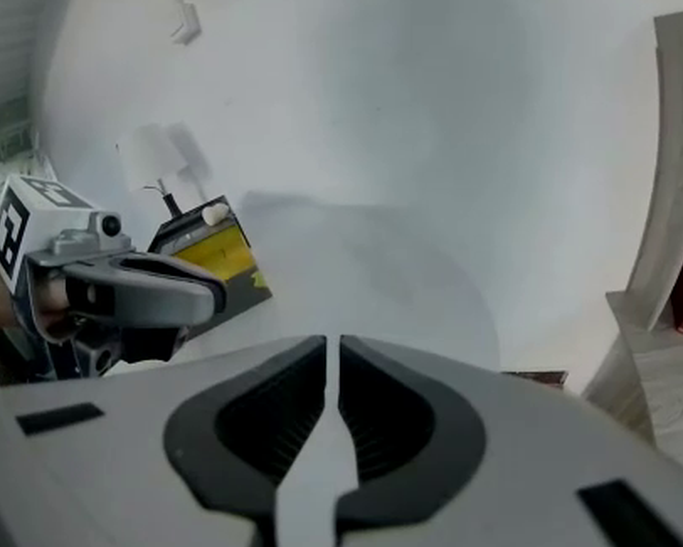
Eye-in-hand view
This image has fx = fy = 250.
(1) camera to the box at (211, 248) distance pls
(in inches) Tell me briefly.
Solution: Its depth is about 19 in.
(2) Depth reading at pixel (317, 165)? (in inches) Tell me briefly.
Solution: It's 23 in away.
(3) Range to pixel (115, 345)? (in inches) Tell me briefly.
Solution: The camera is 7 in from pixel (115, 345).
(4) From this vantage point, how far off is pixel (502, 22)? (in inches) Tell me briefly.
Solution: 10 in or so.
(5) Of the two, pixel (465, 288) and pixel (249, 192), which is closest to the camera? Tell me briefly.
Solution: Pixel (465, 288), by the look of it.
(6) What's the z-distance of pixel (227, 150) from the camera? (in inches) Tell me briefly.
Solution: It's roughly 25 in from the lens.
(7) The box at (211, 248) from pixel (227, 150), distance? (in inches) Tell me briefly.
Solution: Roughly 14 in in a straight line.
